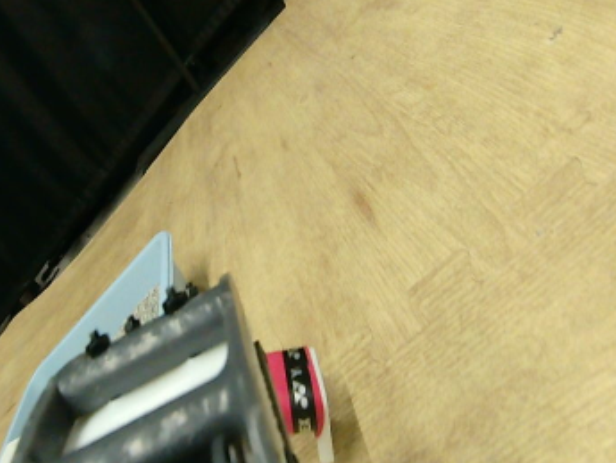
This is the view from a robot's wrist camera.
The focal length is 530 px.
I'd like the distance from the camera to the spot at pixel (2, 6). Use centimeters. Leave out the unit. 59.6
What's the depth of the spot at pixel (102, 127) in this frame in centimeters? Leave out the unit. 70.7
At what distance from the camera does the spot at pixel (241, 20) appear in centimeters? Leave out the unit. 75.7
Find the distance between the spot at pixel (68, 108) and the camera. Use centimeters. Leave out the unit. 67.6
